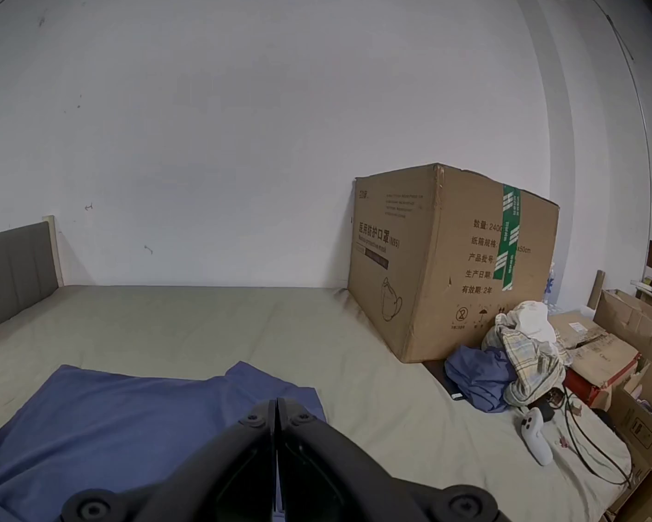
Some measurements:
Give the depth of the point at (390,236) relative to the camera.
79.1 cm
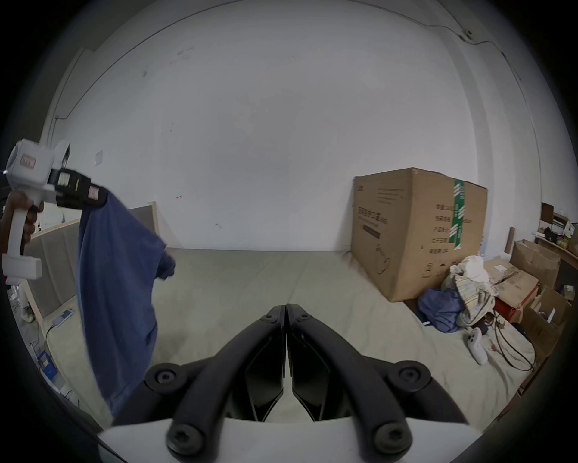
Give the depth of the point at (255,162) relative to the camera.
104.2 cm
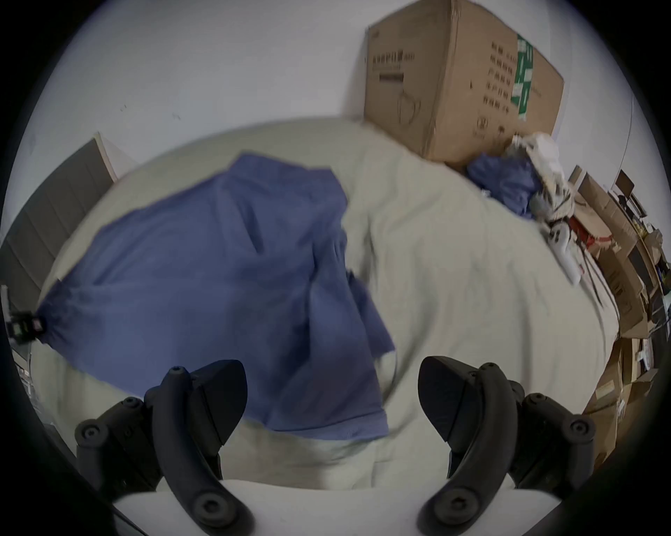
Give the depth of the point at (199,280) relative to the camera.
18.7 cm
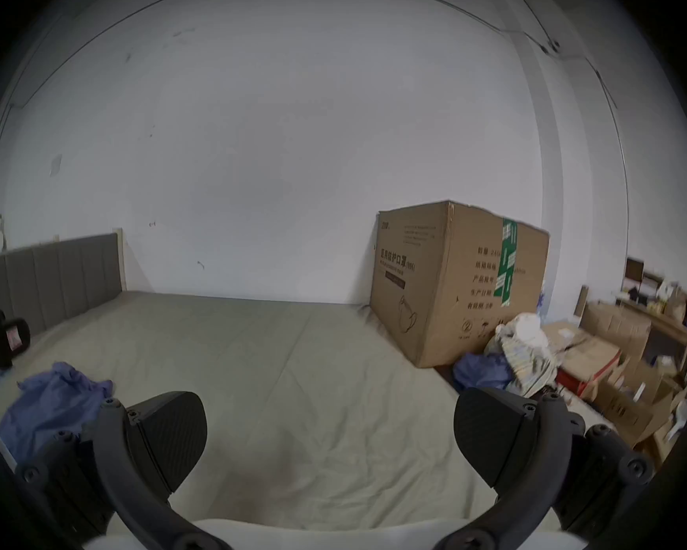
Give the depth of the point at (362,247) relative to the camera.
116.7 cm
